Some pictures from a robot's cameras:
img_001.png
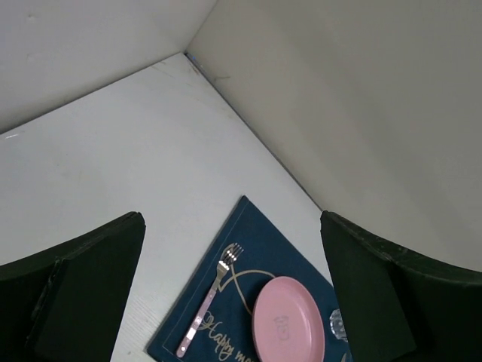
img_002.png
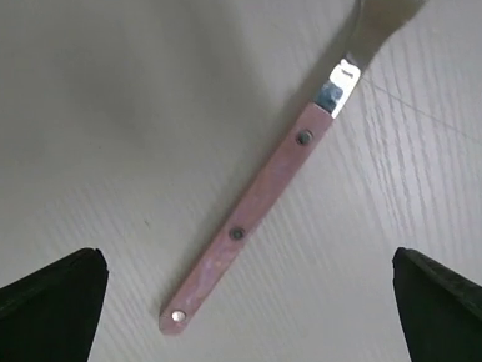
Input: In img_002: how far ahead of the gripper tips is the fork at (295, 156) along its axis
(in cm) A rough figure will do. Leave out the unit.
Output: 5
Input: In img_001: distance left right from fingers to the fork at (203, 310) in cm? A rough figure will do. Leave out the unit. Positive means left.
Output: 6
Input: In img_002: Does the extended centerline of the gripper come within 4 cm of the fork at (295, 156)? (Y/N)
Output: Y.
